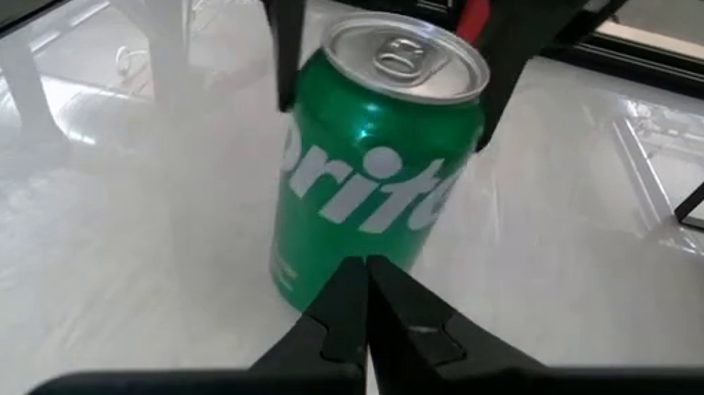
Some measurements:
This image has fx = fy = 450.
[INFO] depth excess of the point at x=113, y=317 over the green can near x=375, y=167: 0.054 m
[INFO] closer to viewer the point at x=350, y=314 vs the point at x=389, y=58: the point at x=350, y=314
[INFO] the point at x=14, y=343 distance to camera: 0.170 m
[INFO] range to the point at x=3, y=308: 0.179 m
[INFO] depth reading for the point at x=463, y=340: 0.067 m
[INFO] direct distance the green can near x=375, y=167–the point at x=113, y=317: 0.139 m
[INFO] camera-to-point at x=529, y=37 distance: 0.164 m
